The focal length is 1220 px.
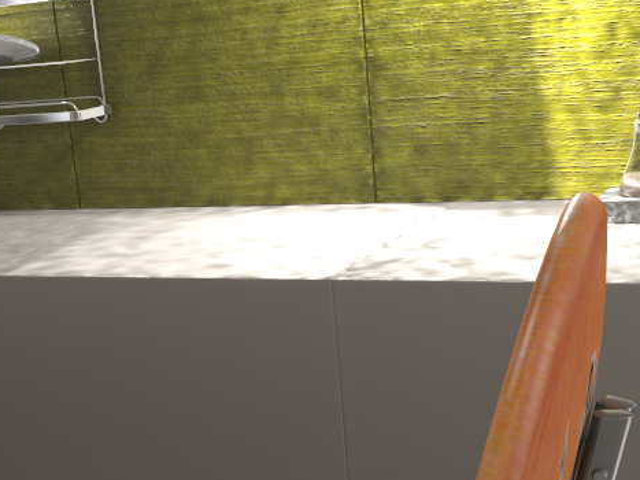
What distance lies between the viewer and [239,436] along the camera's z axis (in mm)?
1428

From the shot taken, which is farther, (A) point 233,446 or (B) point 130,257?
(B) point 130,257

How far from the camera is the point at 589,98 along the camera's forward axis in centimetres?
165

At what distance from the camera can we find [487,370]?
4.24ft

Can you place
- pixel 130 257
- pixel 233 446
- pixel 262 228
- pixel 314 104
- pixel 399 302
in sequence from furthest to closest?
pixel 314 104, pixel 262 228, pixel 130 257, pixel 233 446, pixel 399 302

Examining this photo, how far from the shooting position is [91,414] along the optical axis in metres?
1.51

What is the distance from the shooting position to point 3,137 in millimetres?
2033

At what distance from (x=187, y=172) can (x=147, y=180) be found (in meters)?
0.07

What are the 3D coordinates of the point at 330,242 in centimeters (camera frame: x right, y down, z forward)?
(1, 0, 155)

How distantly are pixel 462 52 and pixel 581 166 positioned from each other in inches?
8.8

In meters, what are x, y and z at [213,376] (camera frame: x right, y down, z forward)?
(-0.13, 0.16, 1.42)

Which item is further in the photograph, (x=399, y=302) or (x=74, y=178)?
(x=74, y=178)

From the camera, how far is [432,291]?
1.30 metres

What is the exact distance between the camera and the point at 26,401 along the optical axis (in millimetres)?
1542

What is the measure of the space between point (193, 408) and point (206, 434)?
1.4 inches

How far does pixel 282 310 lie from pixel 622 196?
0.46 m

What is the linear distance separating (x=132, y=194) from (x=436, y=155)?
51 cm

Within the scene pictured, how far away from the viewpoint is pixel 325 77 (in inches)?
70.5

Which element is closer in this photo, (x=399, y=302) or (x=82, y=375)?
(x=399, y=302)

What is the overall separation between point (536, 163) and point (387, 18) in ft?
0.96

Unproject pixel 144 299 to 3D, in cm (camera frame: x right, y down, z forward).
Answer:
(-21, 7, 144)

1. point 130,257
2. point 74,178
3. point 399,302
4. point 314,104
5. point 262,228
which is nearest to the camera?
point 399,302

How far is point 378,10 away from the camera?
174 cm
